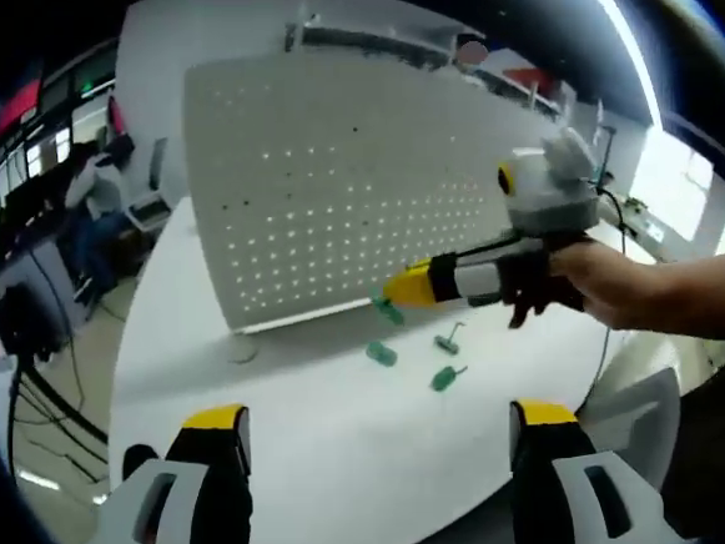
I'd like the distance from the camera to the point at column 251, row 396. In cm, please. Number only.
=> 29.6
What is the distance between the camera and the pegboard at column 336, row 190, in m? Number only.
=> 0.318
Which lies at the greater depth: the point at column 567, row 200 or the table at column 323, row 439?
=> table at column 323, row 439
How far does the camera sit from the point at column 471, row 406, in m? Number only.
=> 0.302
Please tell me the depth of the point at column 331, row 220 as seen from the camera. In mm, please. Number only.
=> 340
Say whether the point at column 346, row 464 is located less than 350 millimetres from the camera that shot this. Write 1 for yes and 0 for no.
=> 1
